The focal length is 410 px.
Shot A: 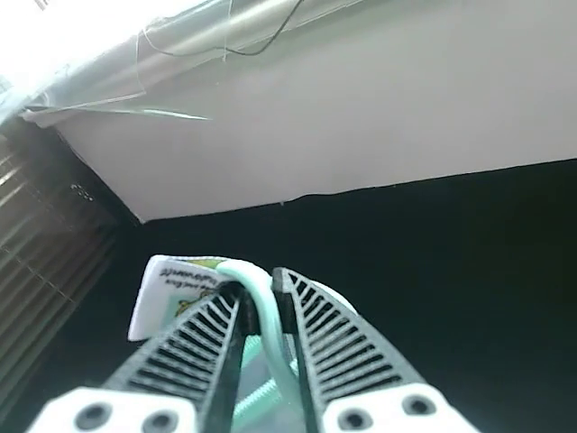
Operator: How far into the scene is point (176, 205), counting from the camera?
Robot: Somewhere near 63.9 centimetres.
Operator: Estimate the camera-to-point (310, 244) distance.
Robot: Looks like 54.0 centimetres.
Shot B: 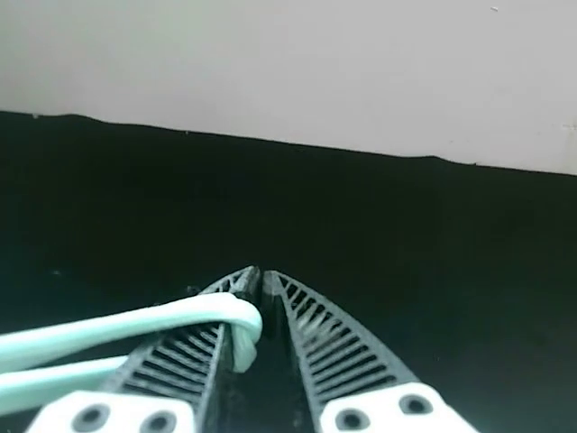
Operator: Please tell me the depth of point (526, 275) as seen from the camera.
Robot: I'd say 34.9 centimetres.
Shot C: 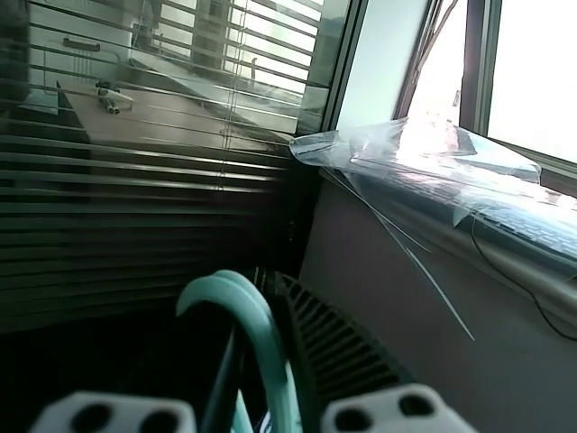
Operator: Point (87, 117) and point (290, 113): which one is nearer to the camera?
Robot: Point (87, 117) is the nearer one.
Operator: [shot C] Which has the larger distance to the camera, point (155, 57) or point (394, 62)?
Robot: My answer is point (394, 62).
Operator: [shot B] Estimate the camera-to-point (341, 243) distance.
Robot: Its depth is about 37.5 centimetres.
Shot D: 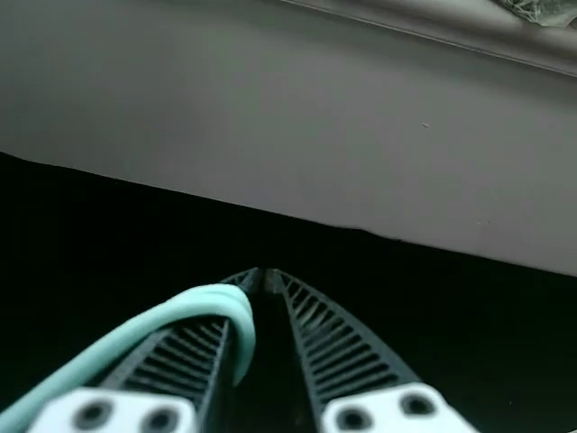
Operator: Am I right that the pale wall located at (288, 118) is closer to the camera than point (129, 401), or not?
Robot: no
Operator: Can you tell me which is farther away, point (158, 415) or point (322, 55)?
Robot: The more distant is point (322, 55).
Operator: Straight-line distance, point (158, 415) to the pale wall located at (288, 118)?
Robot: Close to 23.2 centimetres.
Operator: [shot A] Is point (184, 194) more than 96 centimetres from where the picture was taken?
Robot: no
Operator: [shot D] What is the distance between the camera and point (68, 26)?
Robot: That's 24.6 centimetres.
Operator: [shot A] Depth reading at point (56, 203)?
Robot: Estimated at 63.1 centimetres.
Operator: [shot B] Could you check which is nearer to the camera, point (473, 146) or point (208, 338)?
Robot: Point (208, 338) is the nearer one.
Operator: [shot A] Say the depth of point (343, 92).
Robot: The depth is 43.5 centimetres.
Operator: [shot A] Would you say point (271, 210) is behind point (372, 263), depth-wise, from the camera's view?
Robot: yes
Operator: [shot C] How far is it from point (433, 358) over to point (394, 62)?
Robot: Somewhere around 38.9 centimetres.
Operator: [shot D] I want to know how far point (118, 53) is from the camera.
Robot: Somewhere near 26.0 centimetres.
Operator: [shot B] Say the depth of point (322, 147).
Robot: Maybe 47.5 centimetres.
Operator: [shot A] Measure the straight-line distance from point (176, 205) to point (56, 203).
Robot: The distance is about 18.1 centimetres.
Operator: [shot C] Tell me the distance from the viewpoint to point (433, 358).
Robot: I'd estimate 49.3 centimetres.
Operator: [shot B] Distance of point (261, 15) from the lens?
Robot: It's about 39.8 centimetres away.
